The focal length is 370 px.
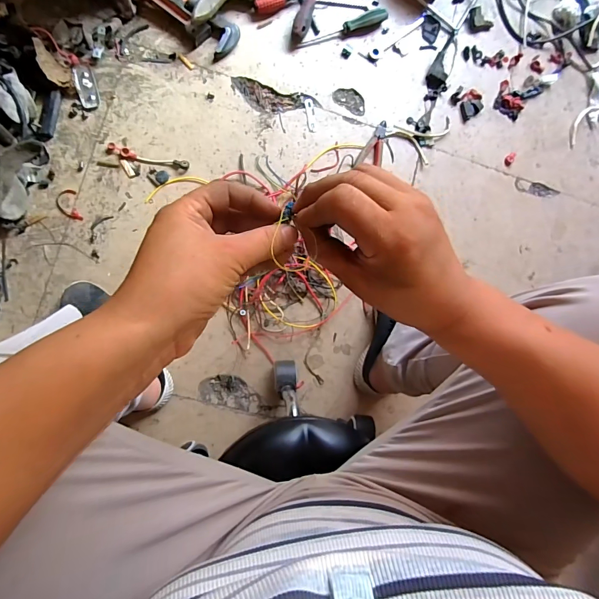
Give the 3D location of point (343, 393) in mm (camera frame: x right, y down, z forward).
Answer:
(82, 175, 719)

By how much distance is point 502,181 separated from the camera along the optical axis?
76.7 centimetres

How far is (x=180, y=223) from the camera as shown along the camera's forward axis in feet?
0.71

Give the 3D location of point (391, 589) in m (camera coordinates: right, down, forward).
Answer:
(0.045, 0.144, 0.199)

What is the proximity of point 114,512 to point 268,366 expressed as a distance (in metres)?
0.41

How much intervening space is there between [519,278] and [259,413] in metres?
0.60

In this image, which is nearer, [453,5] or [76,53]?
[76,53]

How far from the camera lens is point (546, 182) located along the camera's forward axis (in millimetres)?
788

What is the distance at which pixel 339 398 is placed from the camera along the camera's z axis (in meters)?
0.72

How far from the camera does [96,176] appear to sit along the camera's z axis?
0.62 m

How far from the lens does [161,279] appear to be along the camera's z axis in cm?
19.5

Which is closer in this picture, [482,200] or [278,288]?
[278,288]

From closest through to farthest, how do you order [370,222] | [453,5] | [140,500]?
[370,222]
[140,500]
[453,5]

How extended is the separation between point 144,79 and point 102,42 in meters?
0.10

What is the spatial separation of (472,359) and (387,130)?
599mm

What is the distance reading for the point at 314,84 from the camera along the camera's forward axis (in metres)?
0.69

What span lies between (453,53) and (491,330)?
756mm

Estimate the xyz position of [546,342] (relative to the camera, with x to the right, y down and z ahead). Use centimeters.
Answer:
(15.8, 2.6, 24.5)

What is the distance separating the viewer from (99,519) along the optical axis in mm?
271

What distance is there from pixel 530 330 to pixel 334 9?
2.474ft

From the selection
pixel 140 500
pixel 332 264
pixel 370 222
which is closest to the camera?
pixel 370 222

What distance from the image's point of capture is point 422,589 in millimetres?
198
